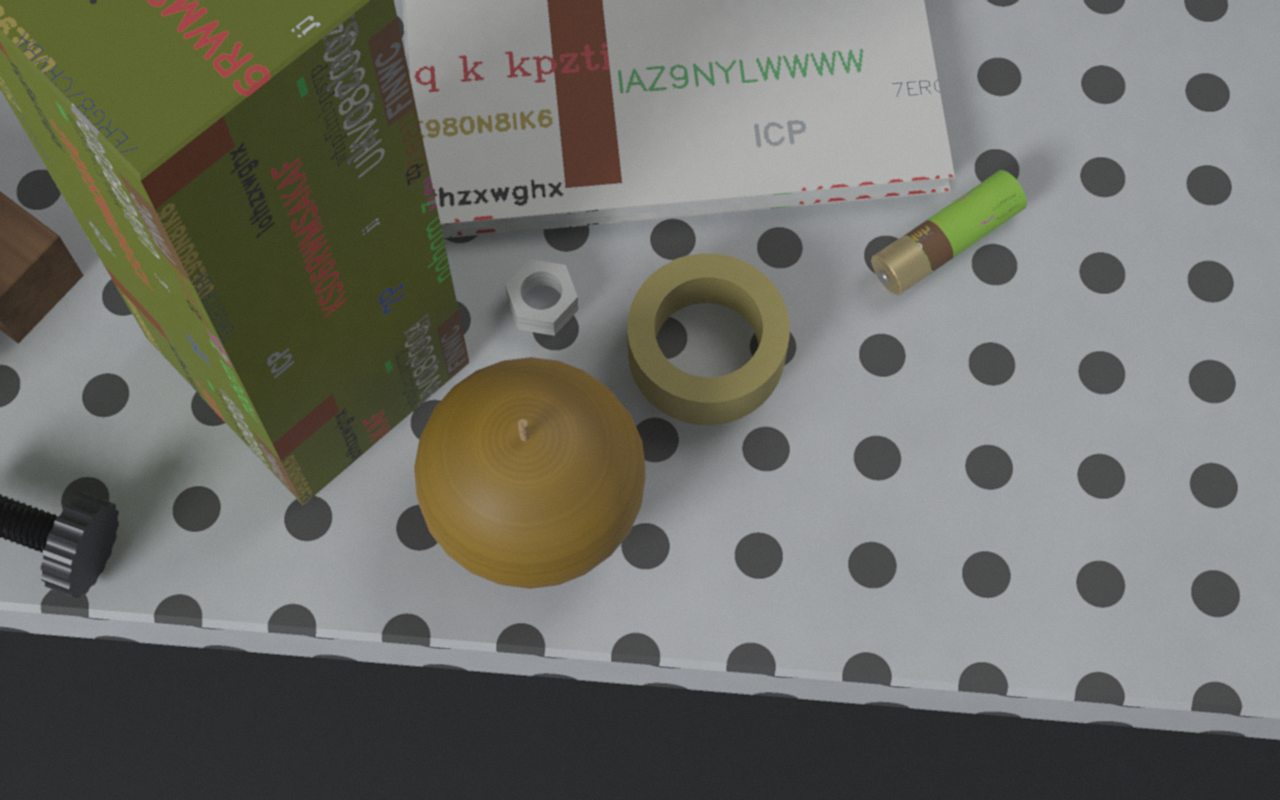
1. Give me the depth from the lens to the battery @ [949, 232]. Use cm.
61.1 centimetres
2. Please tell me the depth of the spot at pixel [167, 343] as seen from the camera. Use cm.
57.6 centimetres
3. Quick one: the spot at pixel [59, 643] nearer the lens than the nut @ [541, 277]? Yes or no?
No
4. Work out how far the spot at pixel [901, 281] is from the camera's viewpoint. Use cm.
60.8 centimetres
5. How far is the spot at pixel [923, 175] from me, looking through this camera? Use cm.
62.2 centimetres
